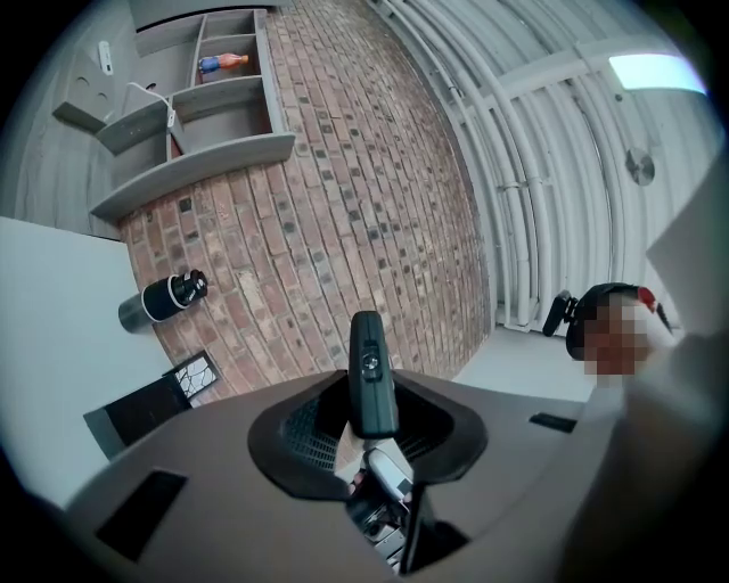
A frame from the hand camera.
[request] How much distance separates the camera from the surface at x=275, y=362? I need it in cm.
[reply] 49.7
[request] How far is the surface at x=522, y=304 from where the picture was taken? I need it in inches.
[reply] 38.3
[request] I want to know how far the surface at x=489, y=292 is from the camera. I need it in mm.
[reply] 1224
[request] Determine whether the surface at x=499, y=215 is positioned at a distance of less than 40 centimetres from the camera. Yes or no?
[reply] No
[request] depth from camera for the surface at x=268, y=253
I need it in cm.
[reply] 46.7
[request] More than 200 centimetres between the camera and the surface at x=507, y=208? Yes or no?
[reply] No
